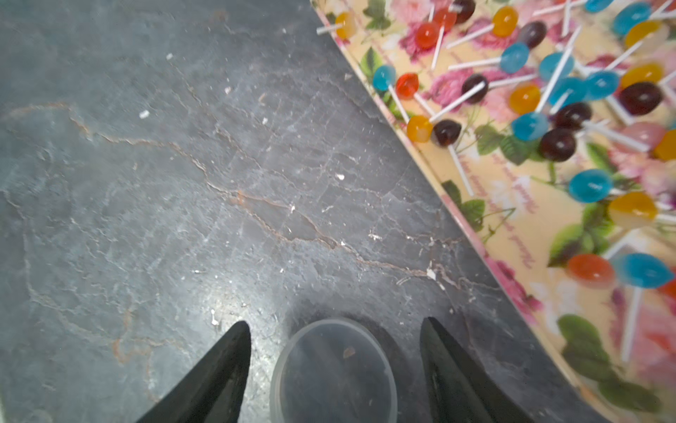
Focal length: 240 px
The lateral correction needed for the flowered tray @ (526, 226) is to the right.
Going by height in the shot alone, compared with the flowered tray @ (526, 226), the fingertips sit lower.
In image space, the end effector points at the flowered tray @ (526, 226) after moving up.
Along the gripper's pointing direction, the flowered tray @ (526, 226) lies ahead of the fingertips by 1.5 inches.
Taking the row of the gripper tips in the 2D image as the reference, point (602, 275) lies above it.
